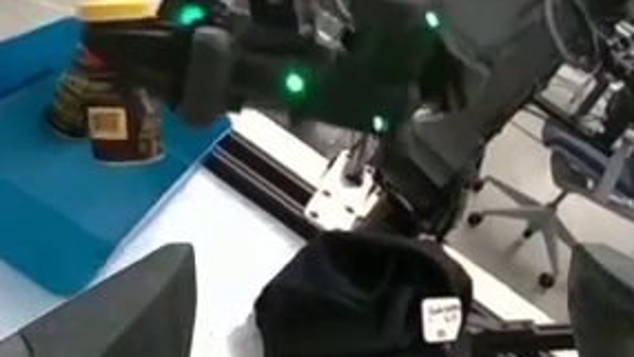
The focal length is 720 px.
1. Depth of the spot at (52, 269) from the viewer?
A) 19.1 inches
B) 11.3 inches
A
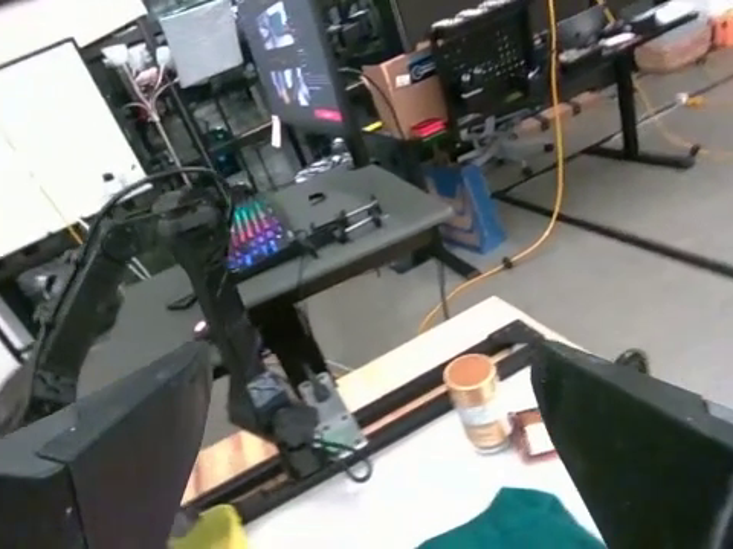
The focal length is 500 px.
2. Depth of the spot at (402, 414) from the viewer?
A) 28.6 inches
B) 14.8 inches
A
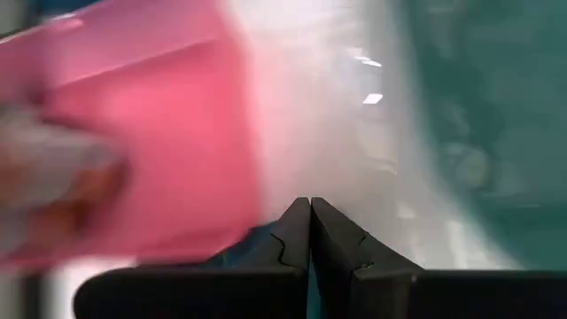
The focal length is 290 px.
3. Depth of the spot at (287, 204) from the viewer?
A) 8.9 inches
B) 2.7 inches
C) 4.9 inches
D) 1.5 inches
A
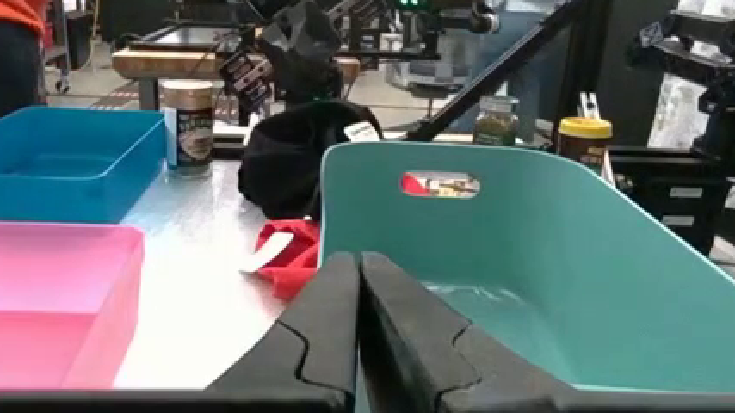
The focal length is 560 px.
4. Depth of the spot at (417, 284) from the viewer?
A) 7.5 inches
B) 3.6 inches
B
